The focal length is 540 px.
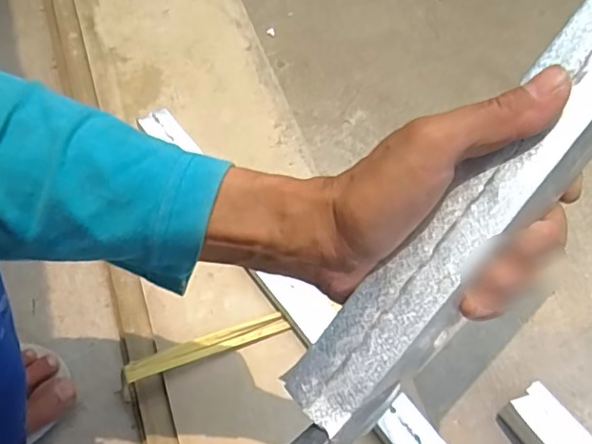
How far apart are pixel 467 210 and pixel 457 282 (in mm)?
31

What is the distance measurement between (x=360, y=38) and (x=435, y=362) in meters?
0.42

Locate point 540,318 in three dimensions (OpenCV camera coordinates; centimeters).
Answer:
(23.1, 9.2, 51.1)

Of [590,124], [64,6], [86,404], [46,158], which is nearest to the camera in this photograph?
[590,124]

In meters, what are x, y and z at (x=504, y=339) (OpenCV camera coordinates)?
(0.195, 0.109, 0.502)

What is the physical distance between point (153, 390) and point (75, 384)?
7.5cm

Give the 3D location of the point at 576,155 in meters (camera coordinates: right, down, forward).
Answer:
(0.114, -0.027, 0.220)

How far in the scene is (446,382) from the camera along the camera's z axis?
1.597ft

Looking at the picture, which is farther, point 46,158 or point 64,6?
point 64,6

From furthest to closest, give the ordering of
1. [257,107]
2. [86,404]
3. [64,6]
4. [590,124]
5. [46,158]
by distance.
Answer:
[64,6] → [257,107] → [86,404] → [46,158] → [590,124]

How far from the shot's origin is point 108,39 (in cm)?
66.1

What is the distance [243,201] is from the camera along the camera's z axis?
0.24m

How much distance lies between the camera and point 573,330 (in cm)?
50.7

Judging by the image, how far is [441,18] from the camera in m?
0.72

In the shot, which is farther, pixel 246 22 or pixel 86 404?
pixel 246 22

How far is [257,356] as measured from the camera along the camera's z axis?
46.7cm

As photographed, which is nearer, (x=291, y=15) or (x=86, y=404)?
(x=86, y=404)

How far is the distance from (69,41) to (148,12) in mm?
110

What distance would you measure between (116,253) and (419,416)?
0.28 m

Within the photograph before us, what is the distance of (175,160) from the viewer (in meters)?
0.25

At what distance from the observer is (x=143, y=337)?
49.1 centimetres

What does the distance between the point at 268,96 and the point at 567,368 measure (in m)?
0.41

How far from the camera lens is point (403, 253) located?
0.23 meters
